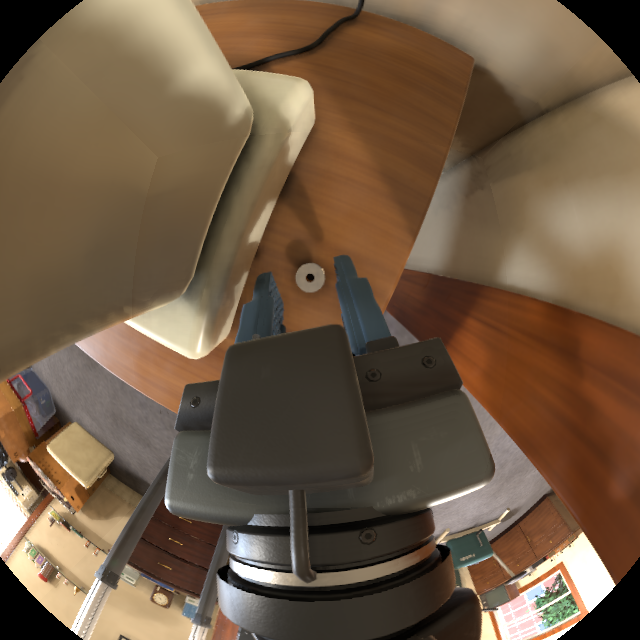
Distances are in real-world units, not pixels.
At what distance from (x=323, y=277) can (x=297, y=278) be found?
1.9cm

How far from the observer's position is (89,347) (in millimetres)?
205

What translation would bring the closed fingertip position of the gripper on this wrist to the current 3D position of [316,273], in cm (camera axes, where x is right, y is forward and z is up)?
(0.6, 1.2, 0.8)

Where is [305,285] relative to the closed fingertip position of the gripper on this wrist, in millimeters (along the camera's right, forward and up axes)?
(-2, 15, -1)

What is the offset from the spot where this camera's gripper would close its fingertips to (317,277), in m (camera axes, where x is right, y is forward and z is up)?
(0.007, 0.013, 0.005)

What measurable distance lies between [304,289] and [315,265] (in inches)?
0.75

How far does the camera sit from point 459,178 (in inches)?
14.39

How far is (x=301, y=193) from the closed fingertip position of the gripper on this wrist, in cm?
7.1

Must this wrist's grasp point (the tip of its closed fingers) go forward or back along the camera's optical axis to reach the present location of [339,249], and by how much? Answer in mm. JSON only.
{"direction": "forward", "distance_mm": 19}

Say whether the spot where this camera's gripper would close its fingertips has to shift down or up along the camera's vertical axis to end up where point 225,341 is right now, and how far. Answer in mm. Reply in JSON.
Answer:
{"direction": "down", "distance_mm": 44}

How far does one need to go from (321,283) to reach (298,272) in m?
0.018

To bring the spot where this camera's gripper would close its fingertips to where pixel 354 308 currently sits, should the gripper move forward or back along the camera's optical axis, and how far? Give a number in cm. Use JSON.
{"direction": "back", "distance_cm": 4.9}

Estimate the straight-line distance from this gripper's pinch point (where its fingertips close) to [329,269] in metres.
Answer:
0.031

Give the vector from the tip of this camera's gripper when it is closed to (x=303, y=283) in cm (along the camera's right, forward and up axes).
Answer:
(-0.3, 1.4, 0.1)

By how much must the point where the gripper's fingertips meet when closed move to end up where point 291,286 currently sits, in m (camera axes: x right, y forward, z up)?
(-0.013, 0.027, 0.000)

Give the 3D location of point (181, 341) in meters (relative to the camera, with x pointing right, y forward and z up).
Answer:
(-0.087, 0.133, -0.013)

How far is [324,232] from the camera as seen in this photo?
0.172 metres

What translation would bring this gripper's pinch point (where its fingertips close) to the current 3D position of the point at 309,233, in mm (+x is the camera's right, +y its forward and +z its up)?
(1, 16, 40)

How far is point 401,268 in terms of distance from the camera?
7.02 inches

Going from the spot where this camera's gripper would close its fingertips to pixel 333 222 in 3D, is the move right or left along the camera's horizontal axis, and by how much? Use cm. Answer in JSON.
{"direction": "right", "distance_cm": 1.9}
